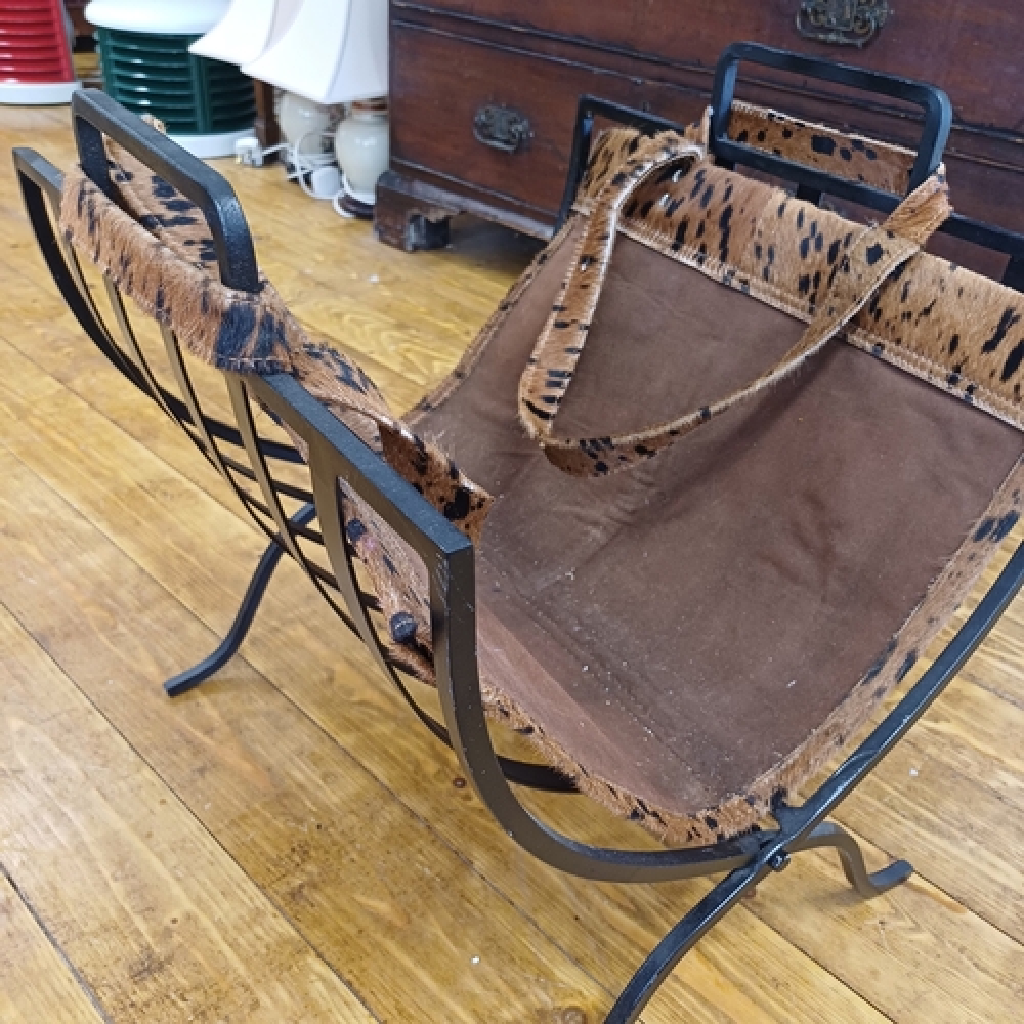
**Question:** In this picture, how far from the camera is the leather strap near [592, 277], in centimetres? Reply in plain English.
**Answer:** The camera is separated from the leather strap near [592, 277] by 126cm.

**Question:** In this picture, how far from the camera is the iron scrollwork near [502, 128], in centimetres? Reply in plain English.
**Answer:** The camera is separated from the iron scrollwork near [502, 128] by 201cm.

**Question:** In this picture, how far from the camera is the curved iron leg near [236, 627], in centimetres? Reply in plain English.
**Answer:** The camera is separated from the curved iron leg near [236, 627] by 137cm.

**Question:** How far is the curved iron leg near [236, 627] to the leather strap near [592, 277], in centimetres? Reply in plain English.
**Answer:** Between the curved iron leg near [236, 627] and the leather strap near [592, 277], the distance is 44cm.

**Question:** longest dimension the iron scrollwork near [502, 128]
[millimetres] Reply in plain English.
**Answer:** The real-world length of the iron scrollwork near [502, 128] comes to approximately 77mm.

